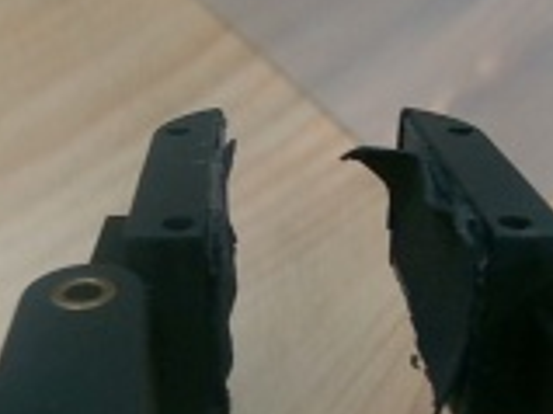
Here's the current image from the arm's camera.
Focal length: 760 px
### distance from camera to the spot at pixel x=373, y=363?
approx. 16.0 cm

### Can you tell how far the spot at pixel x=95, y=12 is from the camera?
approx. 21.9 cm

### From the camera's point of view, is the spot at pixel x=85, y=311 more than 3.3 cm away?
yes

